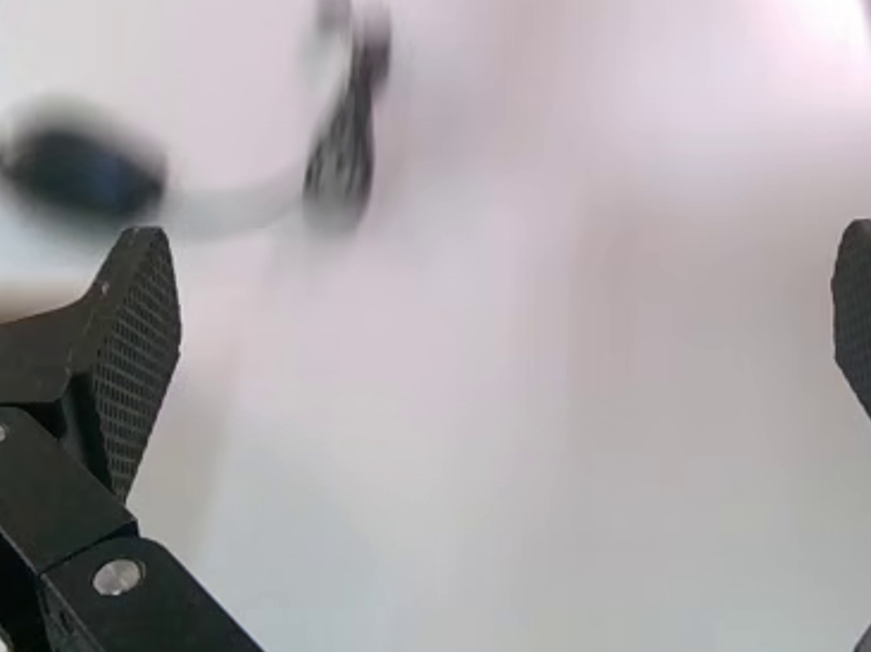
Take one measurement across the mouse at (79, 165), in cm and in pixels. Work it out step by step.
Real size ≈ 5.2 cm
Opposite edges: (64, 213), (94, 123)
Size in pixels = sqrt((94 - 64)^2 + (213 - 123)^2) = 95 px
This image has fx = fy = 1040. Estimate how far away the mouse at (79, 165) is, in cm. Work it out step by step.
Distance = focal length * real size / size in pixels = 1040 * 5.2 / 95 = 56.9 cm
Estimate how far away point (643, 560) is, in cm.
40.8
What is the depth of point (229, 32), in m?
0.629
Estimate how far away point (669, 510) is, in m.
0.420
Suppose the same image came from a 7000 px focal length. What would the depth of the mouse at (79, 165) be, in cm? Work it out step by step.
Distance = focal length * real size / size in pixels = 7000 * 5.2 / 95 = 383.2 cm
